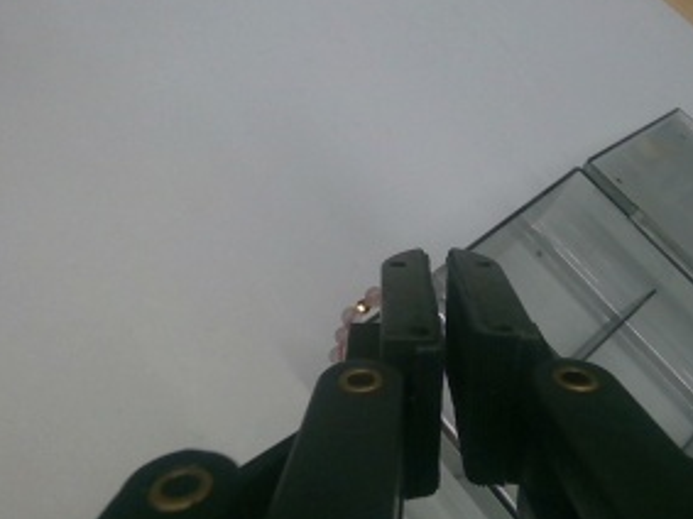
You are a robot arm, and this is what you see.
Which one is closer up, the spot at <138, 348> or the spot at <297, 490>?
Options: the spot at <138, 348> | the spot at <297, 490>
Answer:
the spot at <297, 490>
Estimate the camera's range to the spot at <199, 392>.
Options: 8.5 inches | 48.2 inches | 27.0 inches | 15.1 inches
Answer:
8.5 inches
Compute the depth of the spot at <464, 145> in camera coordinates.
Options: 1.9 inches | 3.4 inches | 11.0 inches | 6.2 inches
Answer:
11.0 inches
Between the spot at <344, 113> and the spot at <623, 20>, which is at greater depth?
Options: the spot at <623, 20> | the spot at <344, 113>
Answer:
the spot at <623, 20>
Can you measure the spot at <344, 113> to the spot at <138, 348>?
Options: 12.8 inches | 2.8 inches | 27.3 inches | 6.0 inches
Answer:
6.0 inches
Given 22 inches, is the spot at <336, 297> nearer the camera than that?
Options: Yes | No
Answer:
Yes
